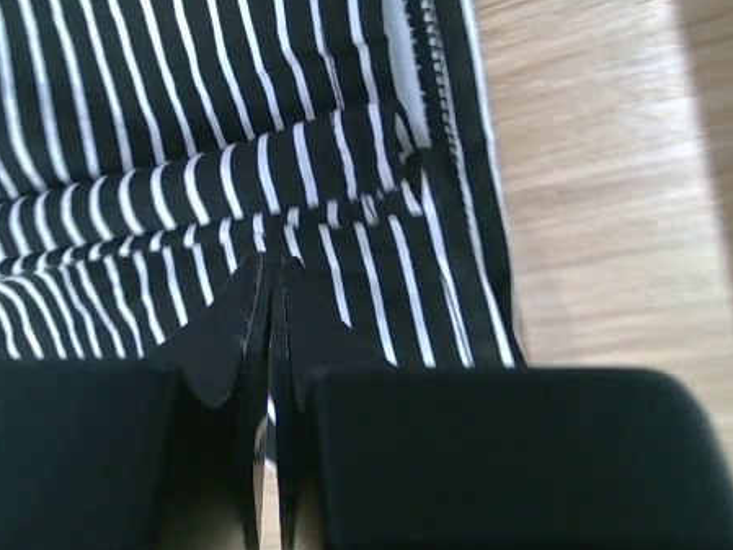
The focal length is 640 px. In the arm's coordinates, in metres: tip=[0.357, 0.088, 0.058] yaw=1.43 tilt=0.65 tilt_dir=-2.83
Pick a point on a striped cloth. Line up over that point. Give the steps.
Striped cloth: at (92, 48)
Spot straight below the gripper: (308, 222)
Gap right in the image ≈ -0.065 m
Gap up in the image ≈ 0.046 m
Image right, in the arm's axes = (cos(yaw), sin(yaw)) = (cos(1.43), sin(1.43)) = (0.140, 0.990)
Image up, in the arm's axes = (-sin(yaw), cos(yaw)) = (-0.990, 0.140)
Move = gap right × image right + gap up × image up = -0.065 × (0.140, 0.990) + 0.046 × (-0.990, 0.140) = (-0.055, -0.058) m
Target = tip + move = (0.357, 0.088) + (-0.055, -0.058) = (0.302, 0.030) m
Distance to move = √((-0.055)² + (-0.058)²) = 0.080 m
Already lined up (within 0.02 m)? 0.080 ≥ 0.02, so no
